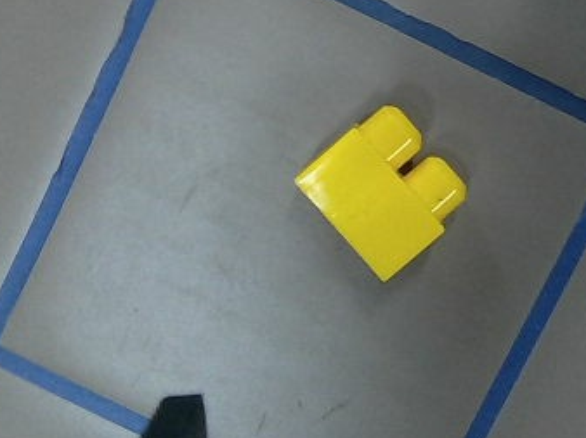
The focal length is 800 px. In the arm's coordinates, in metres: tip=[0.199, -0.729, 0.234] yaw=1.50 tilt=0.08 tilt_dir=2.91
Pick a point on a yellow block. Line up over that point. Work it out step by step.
Yellow block: at (387, 212)
Where the gripper would land: (420, 231)
Offset right in the picture ≈ -0.015 m
Offset up in the picture ≈ 0.010 m
Picture right, in the arm's axes = (cos(yaw), sin(yaw)) = (cos(1.50), sin(1.50)) = (0.071, 0.997)
Picture up, in the arm's axes = (-sin(yaw), cos(yaw)) = (-0.997, 0.071)
Move = offset right × picture right + offset up × picture up = -0.015 × (0.071, 0.997) + 0.010 × (-0.997, 0.071) = (-0.011, -0.014) m
Goal = tip + move = (0.199, -0.729) + (-0.011, -0.014) = (0.188, -0.743) m
Distance to move = √((-0.011)² + (-0.014)²) = 0.018 m
Lined up to begin with (within 0.02 m)? 0.018 < 0.02, so yes
